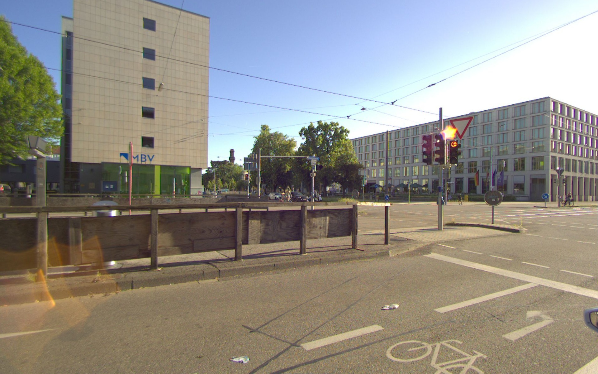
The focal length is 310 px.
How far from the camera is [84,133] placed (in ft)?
107

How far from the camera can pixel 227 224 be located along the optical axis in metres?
5.68

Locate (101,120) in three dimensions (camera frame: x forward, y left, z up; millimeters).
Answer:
(33458, 21801, 7218)

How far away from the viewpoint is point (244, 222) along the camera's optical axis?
19.4ft

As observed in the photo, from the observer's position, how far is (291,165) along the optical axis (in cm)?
7441

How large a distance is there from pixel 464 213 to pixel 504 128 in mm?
72078

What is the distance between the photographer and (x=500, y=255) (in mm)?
7110

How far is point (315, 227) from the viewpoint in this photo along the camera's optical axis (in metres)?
6.69

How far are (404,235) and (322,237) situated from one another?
288 centimetres

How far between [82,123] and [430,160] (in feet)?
117

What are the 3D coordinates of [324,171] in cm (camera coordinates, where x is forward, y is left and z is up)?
(6245, -467, 347)

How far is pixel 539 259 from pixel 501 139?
86.0 meters

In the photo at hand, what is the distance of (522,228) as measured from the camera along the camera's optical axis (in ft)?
38.9

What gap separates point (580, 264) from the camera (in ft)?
21.1

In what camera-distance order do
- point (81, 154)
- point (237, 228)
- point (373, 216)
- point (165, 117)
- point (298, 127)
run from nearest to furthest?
1. point (237, 228)
2. point (373, 216)
3. point (81, 154)
4. point (165, 117)
5. point (298, 127)

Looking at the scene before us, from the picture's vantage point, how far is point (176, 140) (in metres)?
37.3

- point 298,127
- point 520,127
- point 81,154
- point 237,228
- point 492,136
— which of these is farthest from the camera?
point 492,136

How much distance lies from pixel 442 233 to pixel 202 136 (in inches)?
1356

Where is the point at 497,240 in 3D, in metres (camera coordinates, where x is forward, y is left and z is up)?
(9.23, -5.92, -1.47)

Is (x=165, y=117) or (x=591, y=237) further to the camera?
(x=165, y=117)

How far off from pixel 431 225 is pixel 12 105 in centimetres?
2888

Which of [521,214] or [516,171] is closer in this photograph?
[521,214]
